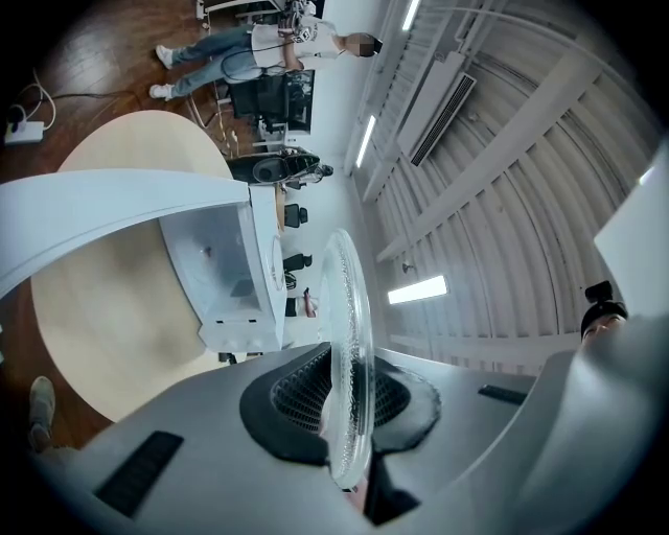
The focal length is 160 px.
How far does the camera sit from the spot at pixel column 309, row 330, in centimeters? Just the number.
293.5

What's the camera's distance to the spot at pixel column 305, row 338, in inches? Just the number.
113.5

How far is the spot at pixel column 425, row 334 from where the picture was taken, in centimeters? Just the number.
245.6

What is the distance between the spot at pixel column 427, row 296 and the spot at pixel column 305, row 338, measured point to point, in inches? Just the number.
90.3

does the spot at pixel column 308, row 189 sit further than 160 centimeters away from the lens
yes

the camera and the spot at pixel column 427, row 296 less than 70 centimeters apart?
no

